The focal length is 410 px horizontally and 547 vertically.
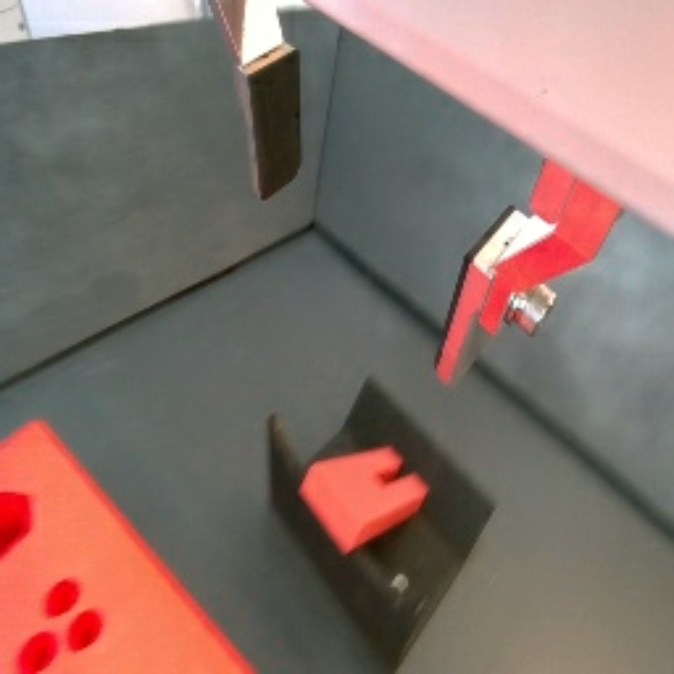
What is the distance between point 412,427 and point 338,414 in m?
0.073

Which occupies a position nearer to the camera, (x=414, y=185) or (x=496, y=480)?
(x=496, y=480)

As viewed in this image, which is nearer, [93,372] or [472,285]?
[472,285]

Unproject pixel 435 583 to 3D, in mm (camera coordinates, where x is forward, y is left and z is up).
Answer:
(276, -72, -123)

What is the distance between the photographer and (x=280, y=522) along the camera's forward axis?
0.986ft

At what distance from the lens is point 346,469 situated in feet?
0.839

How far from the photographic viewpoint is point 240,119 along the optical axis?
18.73 inches

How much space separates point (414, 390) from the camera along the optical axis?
1.265 ft

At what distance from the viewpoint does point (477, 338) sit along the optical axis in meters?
0.122

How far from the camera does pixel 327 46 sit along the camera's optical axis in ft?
1.815

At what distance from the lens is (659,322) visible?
0.342 metres

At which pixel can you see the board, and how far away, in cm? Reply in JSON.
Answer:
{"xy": [80, 580], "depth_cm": 21.8}

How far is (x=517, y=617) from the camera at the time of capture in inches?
10.82

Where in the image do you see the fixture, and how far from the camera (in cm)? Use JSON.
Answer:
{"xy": [438, 527], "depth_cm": 29.6}

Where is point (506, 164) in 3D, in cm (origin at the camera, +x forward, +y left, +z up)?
(42.4, -18.4, 13.6)

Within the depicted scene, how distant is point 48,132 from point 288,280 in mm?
247

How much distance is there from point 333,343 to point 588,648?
267 millimetres

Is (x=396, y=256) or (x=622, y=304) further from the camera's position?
(x=396, y=256)

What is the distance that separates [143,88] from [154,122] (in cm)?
2.7
